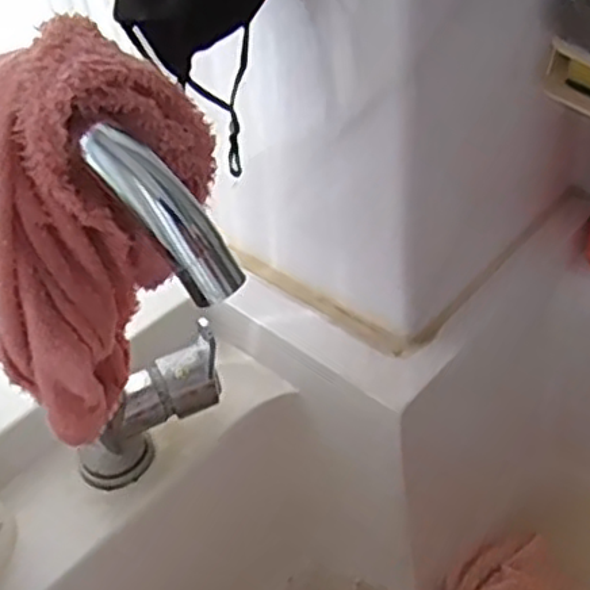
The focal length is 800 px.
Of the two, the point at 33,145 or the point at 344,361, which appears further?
the point at 344,361

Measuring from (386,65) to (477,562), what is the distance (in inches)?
15.91

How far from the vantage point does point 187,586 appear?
2.091 feet

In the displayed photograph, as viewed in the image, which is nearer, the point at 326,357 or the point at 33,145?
the point at 33,145

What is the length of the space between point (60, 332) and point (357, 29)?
0.955 ft

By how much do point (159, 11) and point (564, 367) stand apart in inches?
16.12

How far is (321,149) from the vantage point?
1.877 feet

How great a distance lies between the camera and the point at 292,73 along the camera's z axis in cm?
54.6

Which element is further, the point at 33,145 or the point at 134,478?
the point at 134,478

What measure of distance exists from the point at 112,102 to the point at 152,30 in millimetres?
148

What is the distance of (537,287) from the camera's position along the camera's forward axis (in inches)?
23.28

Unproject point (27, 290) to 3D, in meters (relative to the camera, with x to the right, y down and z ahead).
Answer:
(-0.103, -0.003, 0.329)

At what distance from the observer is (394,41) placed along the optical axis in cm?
51.5

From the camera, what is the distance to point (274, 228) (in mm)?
617

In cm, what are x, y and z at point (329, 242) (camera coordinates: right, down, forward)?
(2.7, -3.9, 59.1)

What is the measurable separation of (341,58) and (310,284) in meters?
0.171

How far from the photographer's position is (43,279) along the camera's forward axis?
0.335 meters

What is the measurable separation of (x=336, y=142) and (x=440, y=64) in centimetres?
9.2

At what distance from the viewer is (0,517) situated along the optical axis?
51.8 cm

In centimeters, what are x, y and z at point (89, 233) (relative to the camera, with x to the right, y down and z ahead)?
(-8.4, -2.6, 34.6)

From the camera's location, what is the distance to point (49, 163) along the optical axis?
305mm
